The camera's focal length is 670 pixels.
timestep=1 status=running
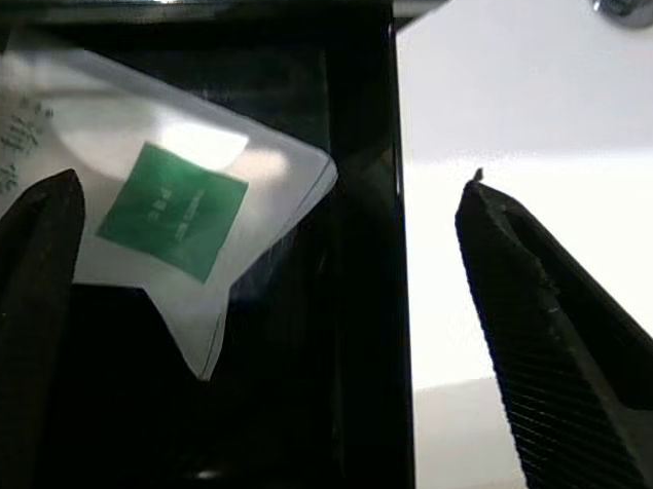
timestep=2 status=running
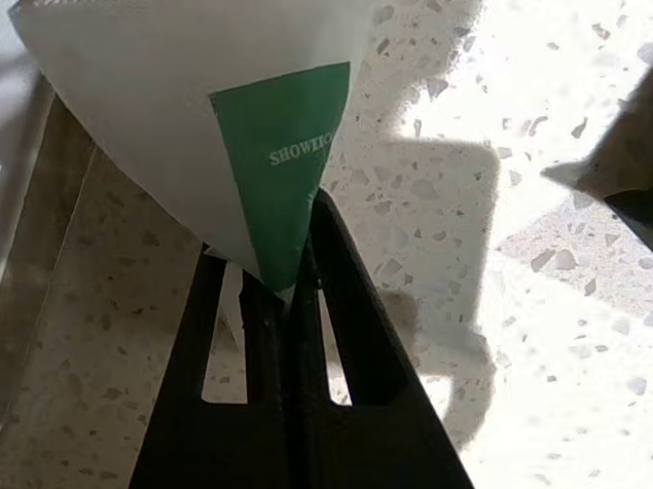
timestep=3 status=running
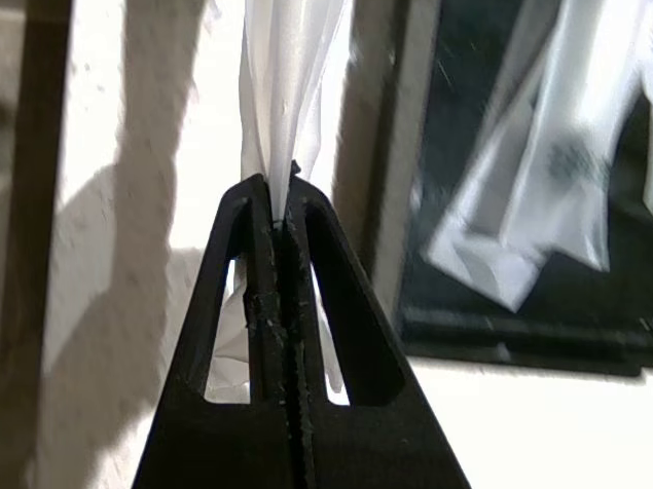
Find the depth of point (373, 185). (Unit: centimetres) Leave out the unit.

24.6

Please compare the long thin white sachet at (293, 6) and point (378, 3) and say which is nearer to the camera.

long thin white sachet at (293, 6)

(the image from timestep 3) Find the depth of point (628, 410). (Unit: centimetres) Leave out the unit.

28.1

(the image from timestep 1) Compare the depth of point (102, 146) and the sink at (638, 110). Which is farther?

sink at (638, 110)

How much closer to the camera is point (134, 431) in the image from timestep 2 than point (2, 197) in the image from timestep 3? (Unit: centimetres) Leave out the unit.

27.9

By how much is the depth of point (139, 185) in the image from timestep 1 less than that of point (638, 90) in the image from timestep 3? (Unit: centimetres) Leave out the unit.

7.2

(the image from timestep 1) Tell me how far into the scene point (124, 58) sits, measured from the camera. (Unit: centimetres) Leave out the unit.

17.5

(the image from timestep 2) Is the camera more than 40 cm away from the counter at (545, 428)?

no

